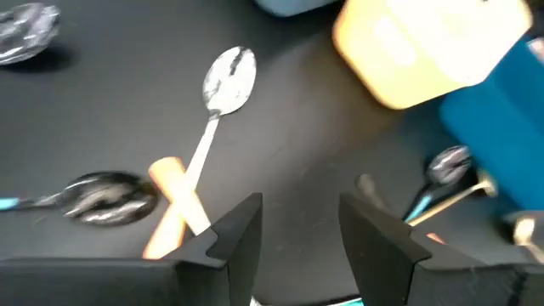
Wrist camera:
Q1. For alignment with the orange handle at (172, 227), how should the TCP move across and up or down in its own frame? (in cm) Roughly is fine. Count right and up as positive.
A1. -8, -5

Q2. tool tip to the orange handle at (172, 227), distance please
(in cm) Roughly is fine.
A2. 11

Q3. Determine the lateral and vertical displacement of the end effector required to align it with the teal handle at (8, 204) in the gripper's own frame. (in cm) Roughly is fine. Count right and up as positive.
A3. -16, -2

